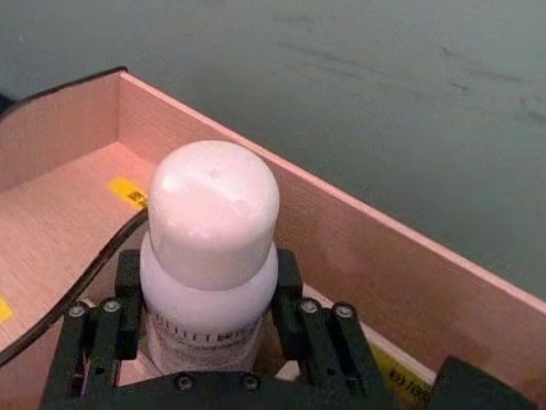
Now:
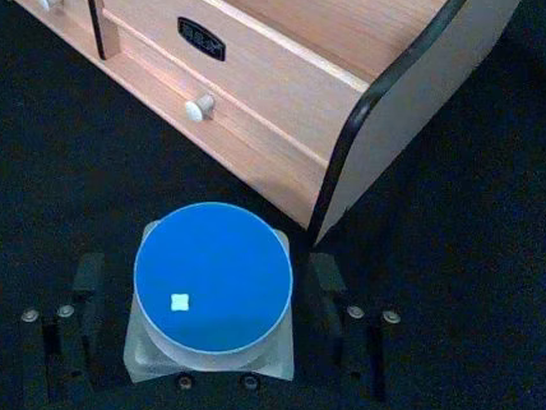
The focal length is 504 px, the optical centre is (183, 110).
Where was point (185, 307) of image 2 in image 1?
out of view
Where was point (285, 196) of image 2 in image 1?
out of view
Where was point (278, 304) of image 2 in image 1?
out of view
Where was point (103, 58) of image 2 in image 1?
out of view
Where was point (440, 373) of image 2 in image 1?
out of view
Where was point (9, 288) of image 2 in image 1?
out of view
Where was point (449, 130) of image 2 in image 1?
out of view
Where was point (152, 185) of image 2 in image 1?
out of view
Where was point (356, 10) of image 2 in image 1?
out of view
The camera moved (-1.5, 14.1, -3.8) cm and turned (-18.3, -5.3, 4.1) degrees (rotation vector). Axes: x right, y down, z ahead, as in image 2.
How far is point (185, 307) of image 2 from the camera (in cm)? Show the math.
In image 1: out of view, so can't triangulate
Depth by eye ≈ 16.2 cm
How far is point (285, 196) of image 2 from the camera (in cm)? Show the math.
In image 1: out of view, so can't triangulate
Depth by eye ≈ 24.4 cm
